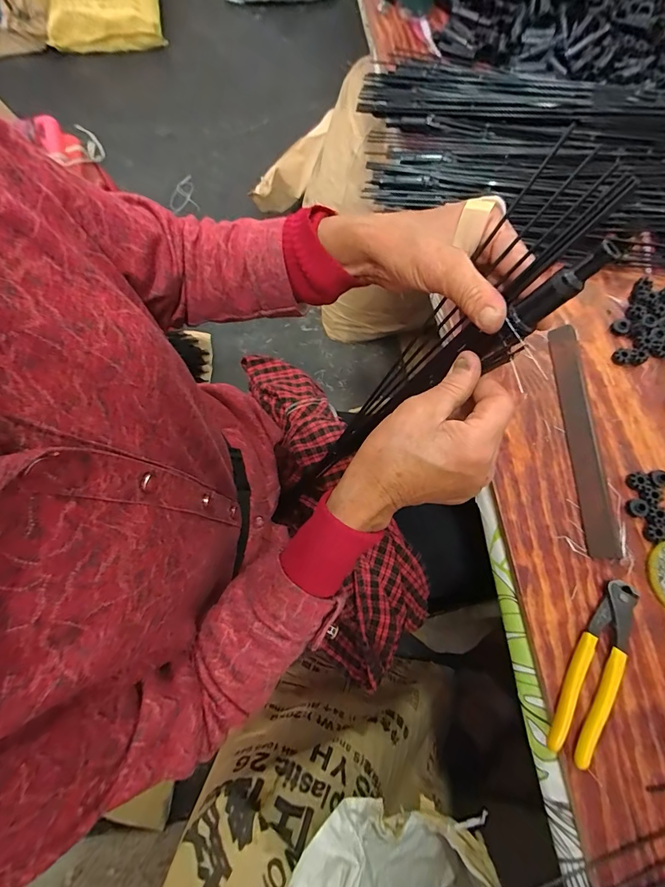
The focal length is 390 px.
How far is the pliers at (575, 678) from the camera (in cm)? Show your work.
Opposite edges: (631, 587), (573, 762)
Real size across the line of sight: about 17.1 cm
Size in pixels = sqrt((631 - 573)^2 + (762 - 587)^2) = 184 px
Depth = focal length * real size / size in pixels = 390 * 17.1 / 184 = 36.2 cm
